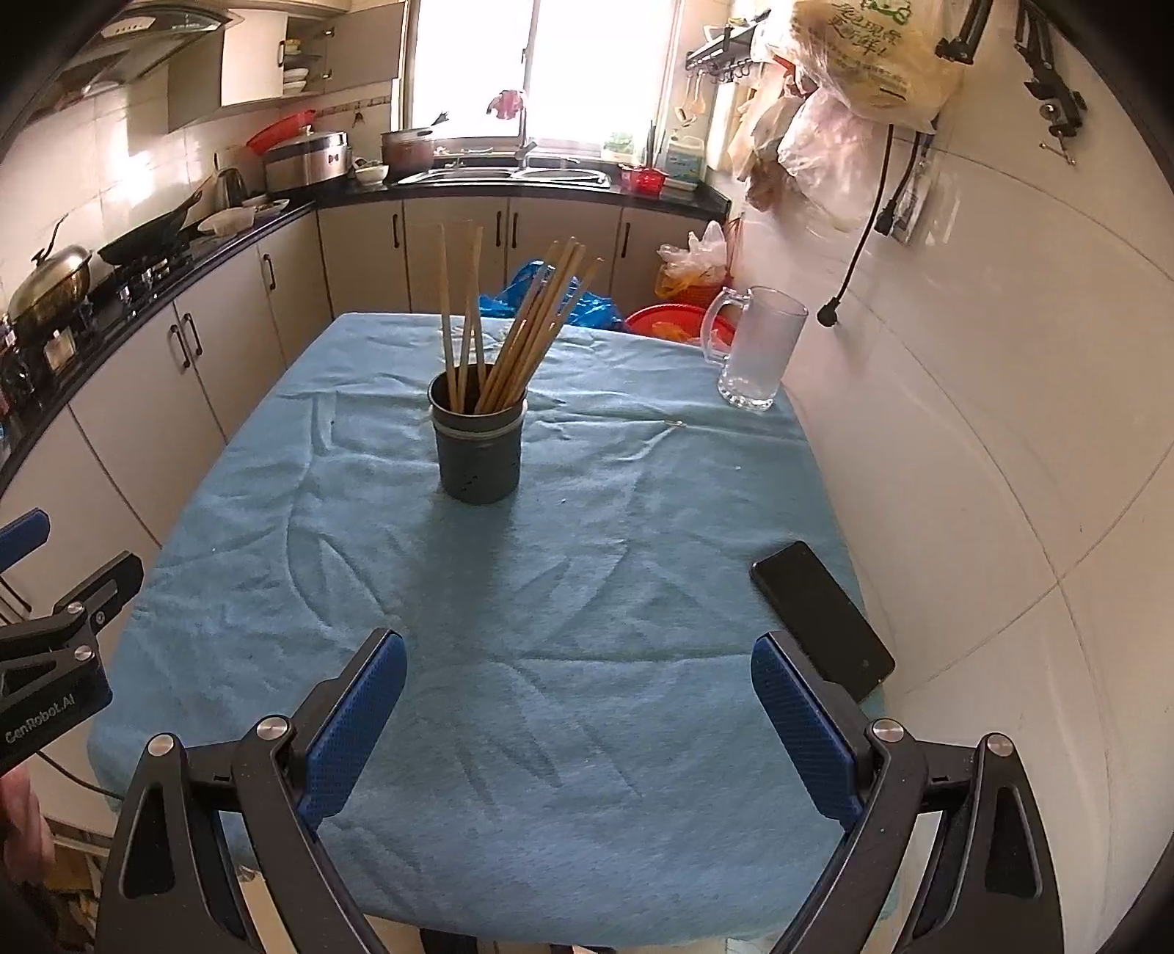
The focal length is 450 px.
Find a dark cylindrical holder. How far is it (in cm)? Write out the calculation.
Position in the image: (478, 448)
Edge pixels: (435, 436), (520, 445)
Size in pixels = sqrt((520 - 435)^2 + (445 - 436)^2) = 85 px
Real size: about 7.1 cm
Distance = focal length * real size / size in pixels = 450 * 7.1 / 85 = 37.6 cm
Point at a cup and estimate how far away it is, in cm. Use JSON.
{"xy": [772, 319], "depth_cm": 46.6}
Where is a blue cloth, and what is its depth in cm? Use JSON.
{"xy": [580, 770], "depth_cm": 26.4}
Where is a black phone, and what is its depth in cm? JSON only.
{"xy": [797, 584], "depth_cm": 37.5}
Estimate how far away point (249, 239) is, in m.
0.870
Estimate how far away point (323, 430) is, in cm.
43.9
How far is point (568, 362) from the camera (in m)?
0.571
